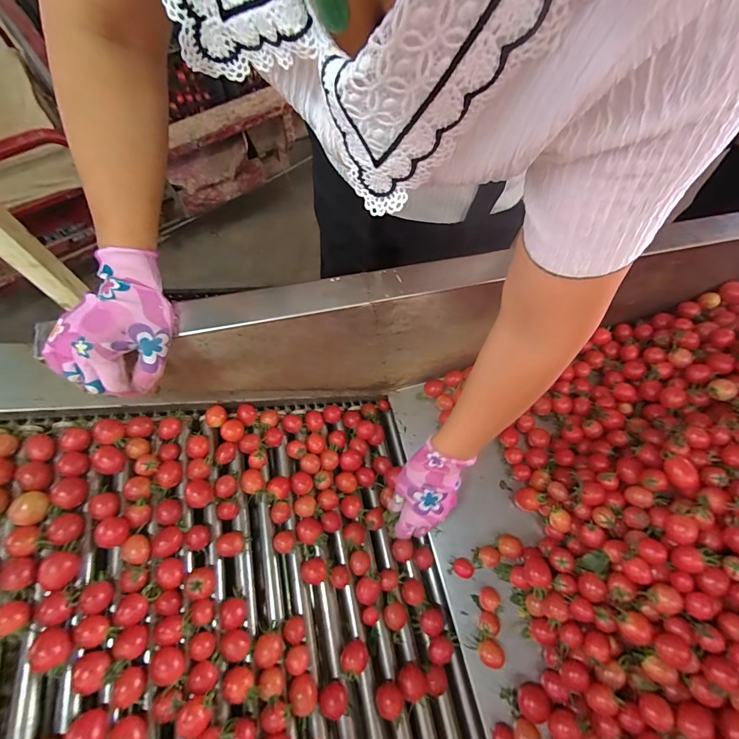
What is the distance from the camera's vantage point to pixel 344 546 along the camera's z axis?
0.492m

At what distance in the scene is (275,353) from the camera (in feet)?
1.428

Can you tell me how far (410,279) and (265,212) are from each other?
132.0 cm

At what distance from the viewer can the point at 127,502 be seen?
0.428 meters

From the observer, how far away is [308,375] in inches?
19.84

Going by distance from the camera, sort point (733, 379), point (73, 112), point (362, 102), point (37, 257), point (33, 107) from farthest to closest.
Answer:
point (33, 107) > point (733, 379) > point (37, 257) > point (73, 112) > point (362, 102)

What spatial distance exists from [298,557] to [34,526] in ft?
0.908

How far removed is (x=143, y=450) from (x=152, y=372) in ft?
0.502

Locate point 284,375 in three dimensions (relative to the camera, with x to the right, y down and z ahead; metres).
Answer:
(-0.112, 0.008, 0.488)

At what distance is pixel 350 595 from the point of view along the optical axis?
0.475 metres

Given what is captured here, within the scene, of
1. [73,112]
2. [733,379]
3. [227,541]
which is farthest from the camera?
[733,379]

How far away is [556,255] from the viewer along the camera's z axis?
0.244m

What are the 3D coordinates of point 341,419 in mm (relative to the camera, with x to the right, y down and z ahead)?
(-44, 79, 582)

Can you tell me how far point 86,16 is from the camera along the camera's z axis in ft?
0.856

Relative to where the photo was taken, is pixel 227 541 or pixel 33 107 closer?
pixel 227 541

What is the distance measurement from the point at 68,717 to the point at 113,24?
57.6cm

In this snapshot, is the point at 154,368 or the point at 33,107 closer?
the point at 154,368

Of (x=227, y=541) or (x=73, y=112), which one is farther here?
(x=227, y=541)

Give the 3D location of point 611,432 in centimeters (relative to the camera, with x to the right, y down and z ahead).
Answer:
(33.4, 8.7, 51.4)

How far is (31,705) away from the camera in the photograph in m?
0.332

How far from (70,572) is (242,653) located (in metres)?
0.190

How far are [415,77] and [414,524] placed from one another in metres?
0.422

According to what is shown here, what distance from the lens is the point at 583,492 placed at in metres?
0.474
